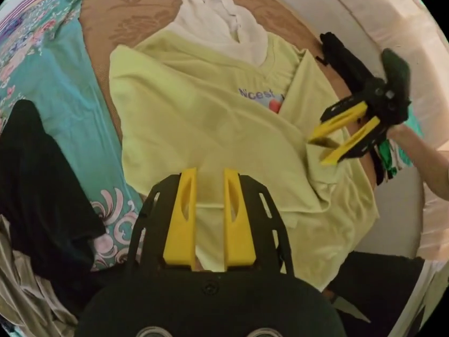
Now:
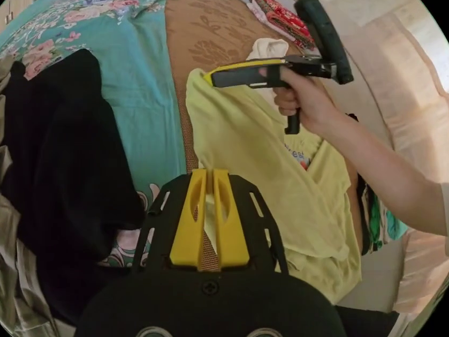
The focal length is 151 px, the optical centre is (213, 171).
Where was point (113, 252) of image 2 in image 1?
[96, 258]
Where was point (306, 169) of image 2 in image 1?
[278, 110]
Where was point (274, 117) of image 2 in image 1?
[220, 61]
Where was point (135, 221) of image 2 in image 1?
[97, 229]
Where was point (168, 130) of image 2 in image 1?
[102, 132]
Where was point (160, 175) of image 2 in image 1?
[106, 178]
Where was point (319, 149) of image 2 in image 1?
[293, 78]
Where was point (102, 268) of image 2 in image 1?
[95, 273]
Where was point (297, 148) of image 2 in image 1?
[261, 86]
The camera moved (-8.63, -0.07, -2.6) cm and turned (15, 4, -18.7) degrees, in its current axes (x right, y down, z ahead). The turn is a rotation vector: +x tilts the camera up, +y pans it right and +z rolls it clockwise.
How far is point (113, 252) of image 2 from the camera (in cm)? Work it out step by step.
Match in image 1: (96, 258)
Lens distortion: too large to triangulate
Depth ≈ 13.1 cm
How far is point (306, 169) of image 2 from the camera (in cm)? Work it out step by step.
Match in image 1: (278, 110)
Lens distortion: too large to triangulate
Depth ≈ 32.0 cm
